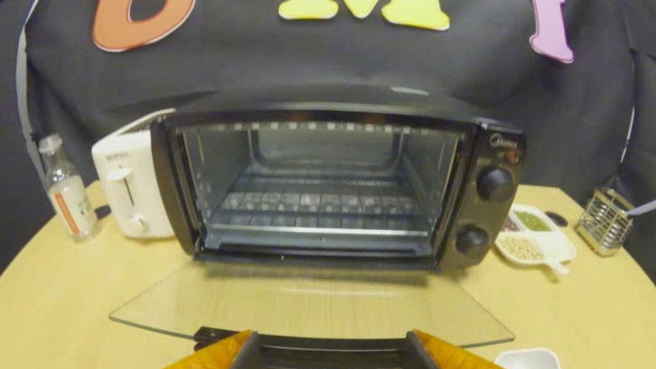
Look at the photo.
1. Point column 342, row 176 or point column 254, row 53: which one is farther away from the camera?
Of point column 342, row 176 and point column 254, row 53, the camera is farther from point column 254, row 53.
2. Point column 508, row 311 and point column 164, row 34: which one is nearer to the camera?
For point column 508, row 311 versus point column 164, row 34, closer to the camera is point column 508, row 311.
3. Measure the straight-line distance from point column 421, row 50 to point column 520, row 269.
Going straight from point column 421, row 50 to point column 520, row 269 covers 0.512 metres.
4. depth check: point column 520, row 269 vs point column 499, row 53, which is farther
As for point column 520, row 269 and point column 499, row 53, the farther away is point column 499, row 53.
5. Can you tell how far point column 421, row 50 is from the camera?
The camera is separated from point column 421, row 50 by 0.532 metres.
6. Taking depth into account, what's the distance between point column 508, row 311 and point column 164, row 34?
The segment joining point column 508, row 311 and point column 164, row 34 has a length of 0.809 metres.
